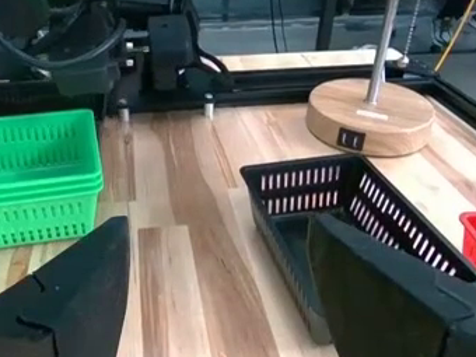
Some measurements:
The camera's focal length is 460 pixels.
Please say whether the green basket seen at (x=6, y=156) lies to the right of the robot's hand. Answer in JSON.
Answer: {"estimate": false}
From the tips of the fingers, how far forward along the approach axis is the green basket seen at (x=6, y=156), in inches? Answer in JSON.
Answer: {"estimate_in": 12.7}
